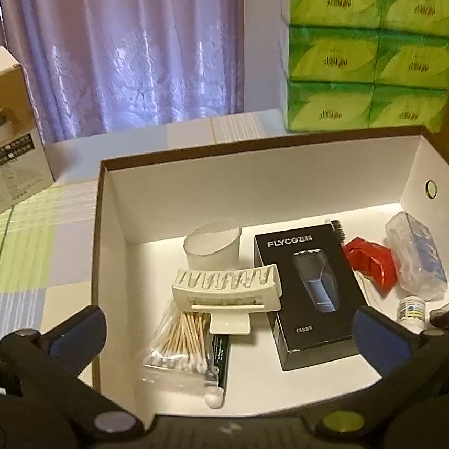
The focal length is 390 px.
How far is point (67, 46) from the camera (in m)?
0.933
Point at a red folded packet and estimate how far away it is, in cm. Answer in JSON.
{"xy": [369, 261], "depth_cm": 36.1}
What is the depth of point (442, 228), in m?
0.366
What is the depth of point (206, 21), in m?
1.050
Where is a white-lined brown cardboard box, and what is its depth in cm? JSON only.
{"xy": [264, 172], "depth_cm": 36.4}
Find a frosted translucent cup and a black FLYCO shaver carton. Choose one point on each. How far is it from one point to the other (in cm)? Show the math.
Frosted translucent cup: pixel (212, 242), depth ~ 32.6 cm
Black FLYCO shaver carton: pixel (308, 292), depth ~ 31.4 cm
Difference across the image ~ 8.9 cm
Depth difference = 32.6 - 31.4 = 1.2 cm
Distance = sqrt(difference across the image**2 + depth difference**2) = sqrt(8.9**2 + 1.2**2) = 9.0 cm
